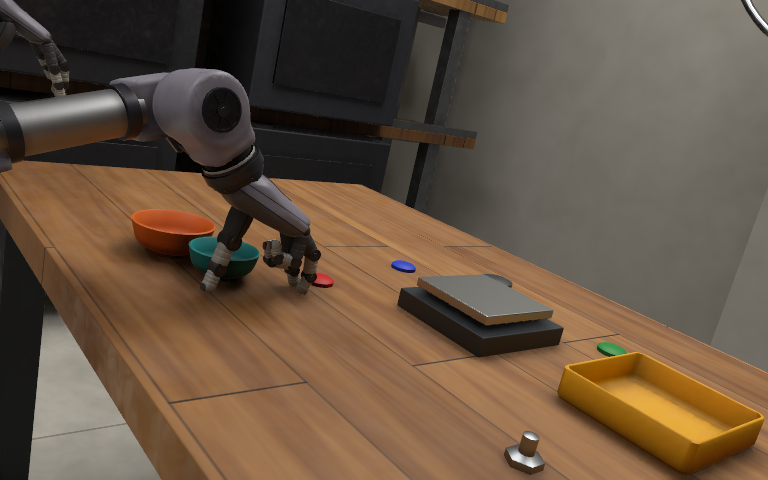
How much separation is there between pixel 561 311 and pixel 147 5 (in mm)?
1692

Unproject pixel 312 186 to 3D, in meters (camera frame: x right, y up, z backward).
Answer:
(-0.157, 0.118, -1.488)

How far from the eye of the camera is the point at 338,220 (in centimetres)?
124.0

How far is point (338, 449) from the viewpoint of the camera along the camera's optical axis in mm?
526

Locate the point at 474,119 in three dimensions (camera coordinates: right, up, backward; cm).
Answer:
(52.5, 69.9, -392.4)

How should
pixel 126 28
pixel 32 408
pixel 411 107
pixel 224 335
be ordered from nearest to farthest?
pixel 224 335 < pixel 32 408 < pixel 126 28 < pixel 411 107

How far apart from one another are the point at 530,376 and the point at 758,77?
99.80 inches

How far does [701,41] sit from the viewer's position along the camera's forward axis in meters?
2.909

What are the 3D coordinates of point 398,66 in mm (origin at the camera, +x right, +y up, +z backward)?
(59, 709, -2764)

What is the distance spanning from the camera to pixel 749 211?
9.037 ft

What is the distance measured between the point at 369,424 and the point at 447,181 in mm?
3579

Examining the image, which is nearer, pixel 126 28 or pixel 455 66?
pixel 126 28

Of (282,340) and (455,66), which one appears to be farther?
(455,66)

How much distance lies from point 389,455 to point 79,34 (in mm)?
1891

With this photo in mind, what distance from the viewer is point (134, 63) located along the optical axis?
7.003ft

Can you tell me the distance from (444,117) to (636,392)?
8.241 feet

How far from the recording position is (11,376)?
118.3 cm

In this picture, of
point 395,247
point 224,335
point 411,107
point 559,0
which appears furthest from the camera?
point 411,107

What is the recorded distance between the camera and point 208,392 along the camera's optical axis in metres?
0.566

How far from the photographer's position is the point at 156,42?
2.141 meters

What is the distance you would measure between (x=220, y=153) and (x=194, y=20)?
1.720m

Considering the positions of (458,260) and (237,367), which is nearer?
(237,367)

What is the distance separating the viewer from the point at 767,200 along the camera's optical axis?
232.0cm
